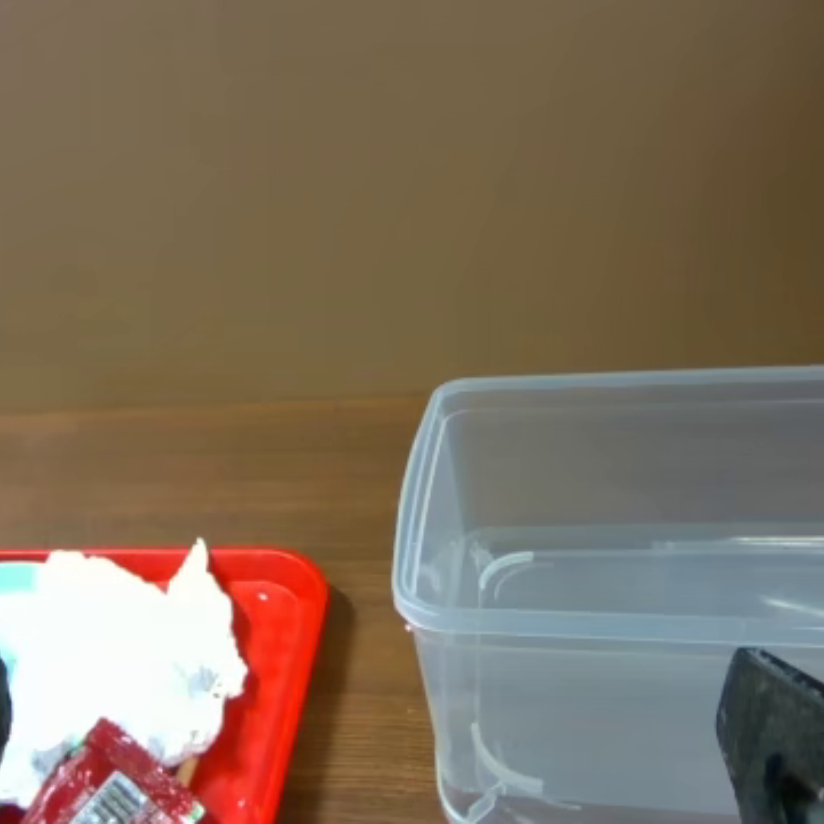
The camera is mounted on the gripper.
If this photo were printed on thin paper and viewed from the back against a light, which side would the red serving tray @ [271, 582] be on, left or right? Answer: right
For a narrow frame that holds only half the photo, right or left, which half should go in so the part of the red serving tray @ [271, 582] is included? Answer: left
